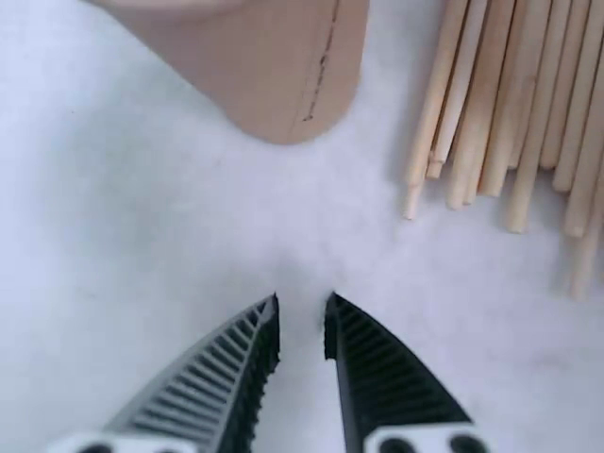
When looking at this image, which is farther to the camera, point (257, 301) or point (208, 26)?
point (257, 301)

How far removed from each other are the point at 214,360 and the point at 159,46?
0.071m

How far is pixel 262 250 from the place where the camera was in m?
0.154

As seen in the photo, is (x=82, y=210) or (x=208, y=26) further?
(x=82, y=210)

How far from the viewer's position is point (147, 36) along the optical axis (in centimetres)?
8.4

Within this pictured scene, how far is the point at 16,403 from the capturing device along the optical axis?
16.1cm

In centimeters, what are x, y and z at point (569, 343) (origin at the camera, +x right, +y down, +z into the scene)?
(8.3, 3.6, 13.2)

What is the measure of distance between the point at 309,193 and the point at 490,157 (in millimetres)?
61

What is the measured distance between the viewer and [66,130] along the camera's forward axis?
177 mm

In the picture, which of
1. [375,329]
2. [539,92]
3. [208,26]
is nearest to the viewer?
[208,26]

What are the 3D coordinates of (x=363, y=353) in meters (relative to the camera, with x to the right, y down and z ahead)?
(0.015, 0.031, 0.105)

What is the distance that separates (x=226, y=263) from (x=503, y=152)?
101mm

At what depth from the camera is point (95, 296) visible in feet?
0.532

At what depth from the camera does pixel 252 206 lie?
0.517 ft

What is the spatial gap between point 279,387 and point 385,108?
0.105 meters

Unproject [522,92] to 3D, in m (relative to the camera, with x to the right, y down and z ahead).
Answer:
(0.070, -0.043, 0.137)

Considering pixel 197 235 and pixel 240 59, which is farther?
pixel 197 235

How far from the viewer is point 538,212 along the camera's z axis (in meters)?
0.140

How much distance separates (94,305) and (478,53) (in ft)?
0.540

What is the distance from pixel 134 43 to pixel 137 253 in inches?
3.45

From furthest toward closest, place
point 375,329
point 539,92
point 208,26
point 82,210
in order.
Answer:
point 82,210 → point 539,92 → point 375,329 → point 208,26

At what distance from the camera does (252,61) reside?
0.094m

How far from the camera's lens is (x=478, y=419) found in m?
0.133
